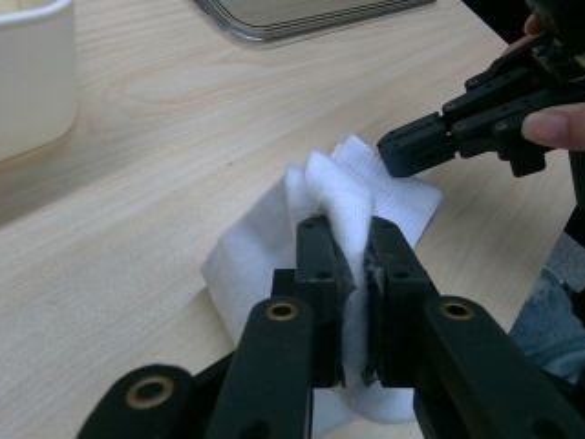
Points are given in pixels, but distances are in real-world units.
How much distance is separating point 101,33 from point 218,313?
0.187m

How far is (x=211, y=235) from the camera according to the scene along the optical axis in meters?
0.203

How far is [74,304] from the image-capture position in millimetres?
165

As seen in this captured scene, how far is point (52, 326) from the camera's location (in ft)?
0.520

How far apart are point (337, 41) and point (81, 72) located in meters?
0.206

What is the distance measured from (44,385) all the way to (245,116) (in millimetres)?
176

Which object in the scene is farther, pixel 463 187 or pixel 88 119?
pixel 463 187

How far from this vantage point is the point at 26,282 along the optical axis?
16.3 centimetres

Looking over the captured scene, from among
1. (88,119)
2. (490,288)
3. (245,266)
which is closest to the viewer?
(245,266)

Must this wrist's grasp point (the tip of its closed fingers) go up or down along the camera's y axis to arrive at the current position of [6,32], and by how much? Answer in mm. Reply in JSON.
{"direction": "up", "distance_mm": 69}

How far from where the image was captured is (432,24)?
1.396 feet

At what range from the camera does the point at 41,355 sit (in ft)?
0.500

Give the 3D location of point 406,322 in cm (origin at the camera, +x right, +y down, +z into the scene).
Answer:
(2.2, 2.0, 7.5)

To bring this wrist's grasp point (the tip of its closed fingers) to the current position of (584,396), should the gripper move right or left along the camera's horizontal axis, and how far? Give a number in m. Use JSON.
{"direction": "right", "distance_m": 0.024}

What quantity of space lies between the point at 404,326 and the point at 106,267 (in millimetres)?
145

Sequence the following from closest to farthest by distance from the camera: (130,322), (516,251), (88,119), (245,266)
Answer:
(245,266) → (130,322) → (88,119) → (516,251)

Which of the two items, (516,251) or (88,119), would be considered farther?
(516,251)

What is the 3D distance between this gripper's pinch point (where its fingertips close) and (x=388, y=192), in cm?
13.5

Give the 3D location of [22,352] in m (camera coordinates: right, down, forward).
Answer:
(-0.100, 0.049, 0.151)

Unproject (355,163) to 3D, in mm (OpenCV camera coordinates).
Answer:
(40, -35, 245)

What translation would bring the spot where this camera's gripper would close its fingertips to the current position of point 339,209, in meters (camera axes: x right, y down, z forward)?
(-0.003, -0.009, -0.006)

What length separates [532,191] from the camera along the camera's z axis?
0.331 metres

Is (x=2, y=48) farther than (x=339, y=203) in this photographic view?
Yes

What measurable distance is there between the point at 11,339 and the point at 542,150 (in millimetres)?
251

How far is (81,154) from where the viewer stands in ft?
0.658

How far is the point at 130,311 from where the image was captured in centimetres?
17.1

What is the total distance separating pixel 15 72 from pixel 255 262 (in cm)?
11.4
